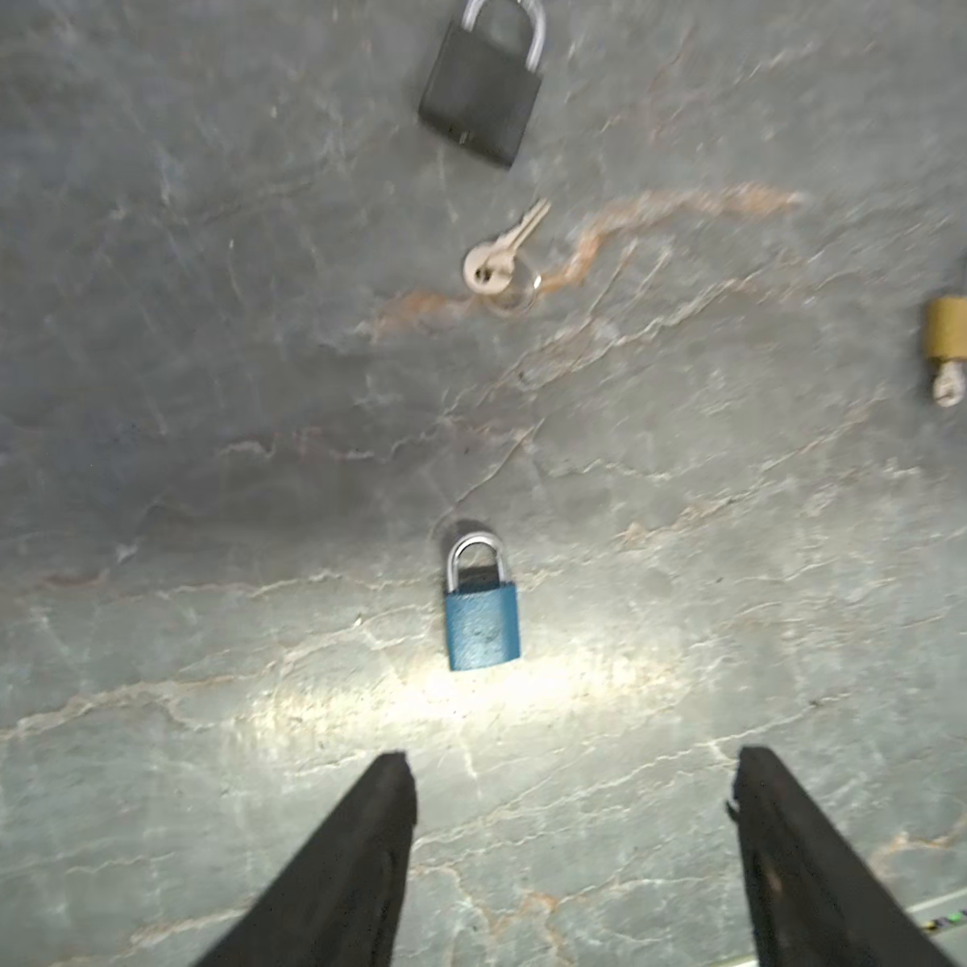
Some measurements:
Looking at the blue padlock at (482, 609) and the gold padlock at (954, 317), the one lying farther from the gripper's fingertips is the gold padlock.
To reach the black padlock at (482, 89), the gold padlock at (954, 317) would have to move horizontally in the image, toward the left.
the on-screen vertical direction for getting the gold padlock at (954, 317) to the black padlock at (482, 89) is up
